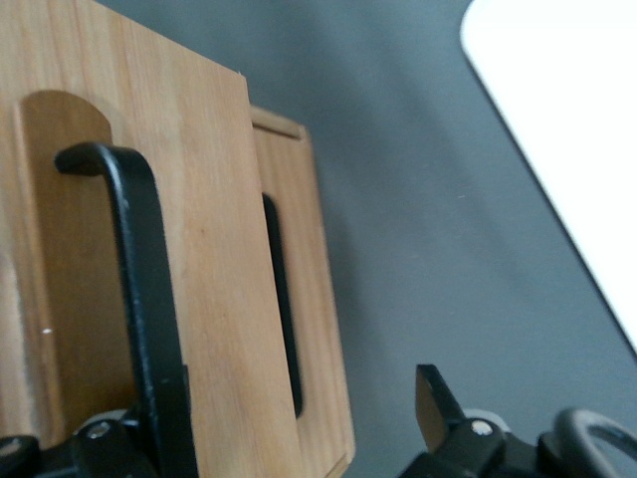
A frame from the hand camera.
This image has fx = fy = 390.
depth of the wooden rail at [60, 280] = 12.6 cm
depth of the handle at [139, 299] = 10.8 cm
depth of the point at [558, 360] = 30.0 cm
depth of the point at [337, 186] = 38.3 cm
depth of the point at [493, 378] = 32.4 cm
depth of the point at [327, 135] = 38.5 cm
